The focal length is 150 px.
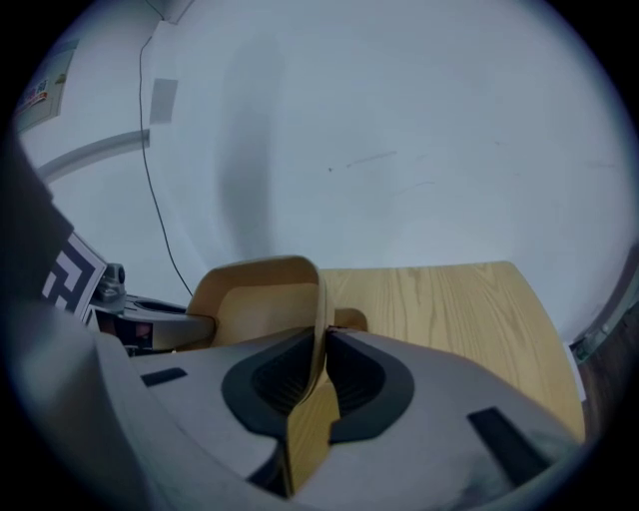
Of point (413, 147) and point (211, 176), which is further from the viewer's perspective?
point (211, 176)

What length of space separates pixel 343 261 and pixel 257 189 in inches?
11.86

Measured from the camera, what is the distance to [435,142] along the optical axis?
179 mm

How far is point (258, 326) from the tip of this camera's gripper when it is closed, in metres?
0.08

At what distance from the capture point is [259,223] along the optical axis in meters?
0.43

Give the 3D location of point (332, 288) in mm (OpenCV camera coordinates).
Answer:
(28, 81, 338)

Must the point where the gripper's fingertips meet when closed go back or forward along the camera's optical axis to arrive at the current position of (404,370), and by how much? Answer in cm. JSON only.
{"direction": "back", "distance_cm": 5.7}

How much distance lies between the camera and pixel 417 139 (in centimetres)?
18.9

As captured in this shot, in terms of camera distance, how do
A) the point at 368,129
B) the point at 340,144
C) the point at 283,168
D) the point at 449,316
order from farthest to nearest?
the point at 283,168 → the point at 340,144 → the point at 368,129 → the point at 449,316

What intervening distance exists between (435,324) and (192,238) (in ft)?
2.70

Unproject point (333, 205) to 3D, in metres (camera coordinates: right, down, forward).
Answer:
(0.029, -0.104, 0.313)

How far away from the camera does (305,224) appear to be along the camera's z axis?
1.203 feet

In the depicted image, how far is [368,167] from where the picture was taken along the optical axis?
248 millimetres

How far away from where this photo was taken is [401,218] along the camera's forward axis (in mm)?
269

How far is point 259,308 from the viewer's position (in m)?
0.15

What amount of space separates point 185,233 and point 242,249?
0.936 feet

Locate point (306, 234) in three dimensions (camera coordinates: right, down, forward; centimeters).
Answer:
(-3.7, -5.0, 38.1)

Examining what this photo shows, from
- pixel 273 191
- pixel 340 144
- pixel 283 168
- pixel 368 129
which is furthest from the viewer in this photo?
pixel 273 191

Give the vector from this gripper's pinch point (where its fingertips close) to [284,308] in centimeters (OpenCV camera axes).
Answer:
(-3.0, 0.3, 3.9)

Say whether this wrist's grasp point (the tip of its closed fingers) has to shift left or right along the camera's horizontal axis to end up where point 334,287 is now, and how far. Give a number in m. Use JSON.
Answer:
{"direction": "right", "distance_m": 0.040}

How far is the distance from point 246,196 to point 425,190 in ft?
1.45

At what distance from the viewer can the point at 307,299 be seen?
0.459ft

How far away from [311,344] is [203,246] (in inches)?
27.78

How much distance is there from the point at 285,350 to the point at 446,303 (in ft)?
0.89

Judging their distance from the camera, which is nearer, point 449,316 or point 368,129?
point 449,316

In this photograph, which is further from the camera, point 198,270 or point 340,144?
point 198,270

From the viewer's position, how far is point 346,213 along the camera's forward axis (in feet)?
1.02
